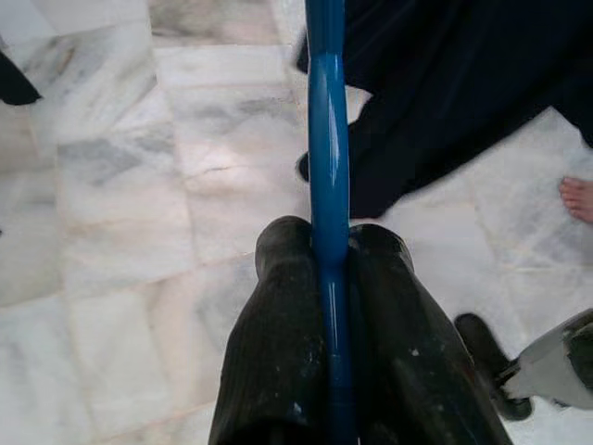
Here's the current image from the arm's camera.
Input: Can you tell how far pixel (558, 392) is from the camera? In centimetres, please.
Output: 42.2 centimetres from the camera.
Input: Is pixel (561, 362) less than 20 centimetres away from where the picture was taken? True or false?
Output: false
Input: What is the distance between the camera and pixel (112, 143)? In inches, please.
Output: Roughly 31.4 inches from the viewpoint.
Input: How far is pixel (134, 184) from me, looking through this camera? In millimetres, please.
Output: Estimated at 763 millimetres.
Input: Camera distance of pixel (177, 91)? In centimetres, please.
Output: That's 83.8 centimetres.
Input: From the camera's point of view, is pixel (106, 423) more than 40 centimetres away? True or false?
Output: true
